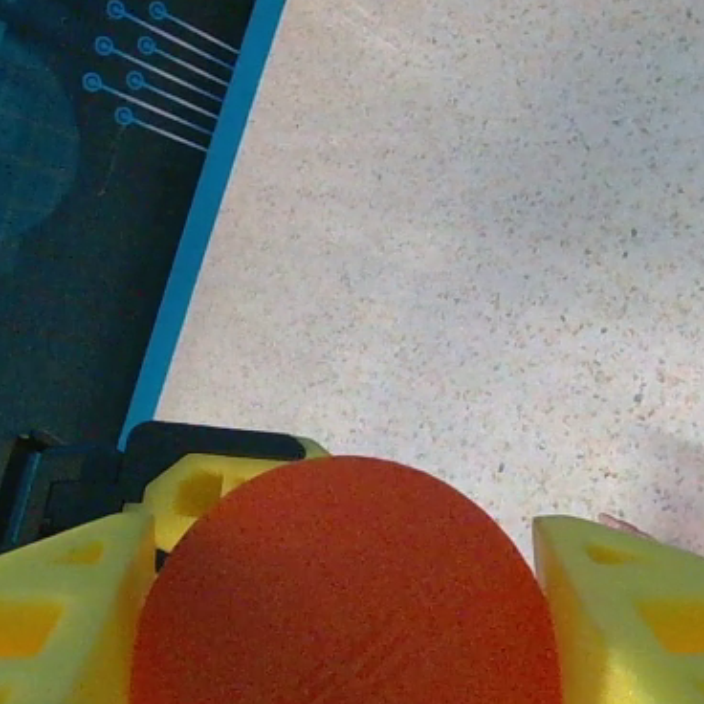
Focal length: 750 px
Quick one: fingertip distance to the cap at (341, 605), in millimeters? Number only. 11
